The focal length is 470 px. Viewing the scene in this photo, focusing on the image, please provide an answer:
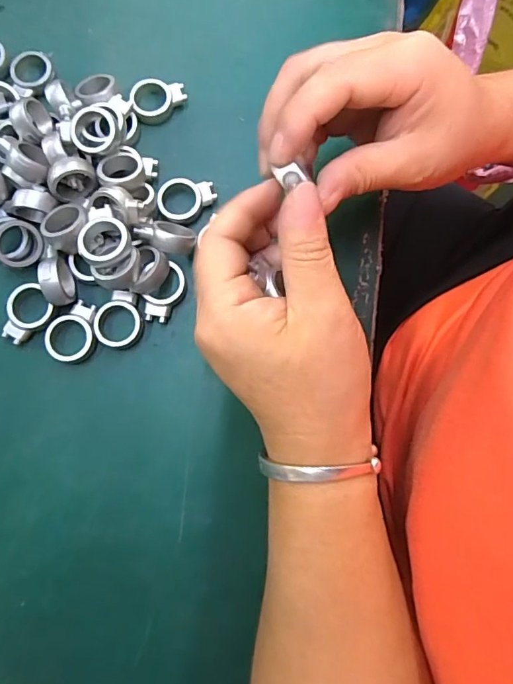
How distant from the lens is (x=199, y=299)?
189mm

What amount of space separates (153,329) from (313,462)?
119mm

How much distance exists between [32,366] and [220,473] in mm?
118

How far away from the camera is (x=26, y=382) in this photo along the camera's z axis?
255 mm

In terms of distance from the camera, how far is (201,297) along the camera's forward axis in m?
0.19

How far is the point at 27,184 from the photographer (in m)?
0.24

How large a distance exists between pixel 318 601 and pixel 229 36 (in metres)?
0.31

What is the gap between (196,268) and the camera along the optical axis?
194 mm

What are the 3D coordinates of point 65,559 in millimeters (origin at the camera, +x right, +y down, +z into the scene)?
(-98, 107, 249)

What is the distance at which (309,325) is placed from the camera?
0.18m

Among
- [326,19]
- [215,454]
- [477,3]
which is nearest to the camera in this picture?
[215,454]

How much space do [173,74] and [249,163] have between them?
0.255 feet

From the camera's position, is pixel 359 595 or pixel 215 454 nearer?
pixel 359 595

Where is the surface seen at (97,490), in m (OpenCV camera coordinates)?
(-0.085, 0.074, 0.253)

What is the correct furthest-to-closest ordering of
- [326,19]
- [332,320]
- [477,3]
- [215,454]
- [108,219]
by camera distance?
1. [477,3]
2. [326,19]
3. [215,454]
4. [108,219]
5. [332,320]

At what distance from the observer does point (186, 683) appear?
24.9cm

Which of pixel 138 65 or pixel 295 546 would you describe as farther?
pixel 138 65

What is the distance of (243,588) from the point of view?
0.25 m

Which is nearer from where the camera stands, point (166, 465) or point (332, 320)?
point (332, 320)

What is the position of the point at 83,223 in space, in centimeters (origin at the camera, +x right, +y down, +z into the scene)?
(-9.1, -6.3, 23.4)

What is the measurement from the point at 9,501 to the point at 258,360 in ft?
0.53

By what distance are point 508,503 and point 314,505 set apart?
0.07m

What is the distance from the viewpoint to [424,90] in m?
0.19
